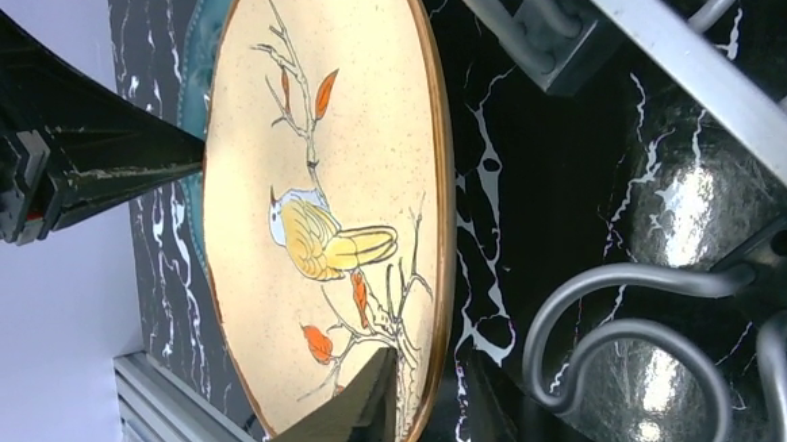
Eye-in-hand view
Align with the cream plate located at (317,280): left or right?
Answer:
Left
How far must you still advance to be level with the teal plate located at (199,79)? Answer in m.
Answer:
0.192 m
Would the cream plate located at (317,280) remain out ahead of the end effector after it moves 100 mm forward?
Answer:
No
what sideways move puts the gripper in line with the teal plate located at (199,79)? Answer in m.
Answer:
0.127 m left
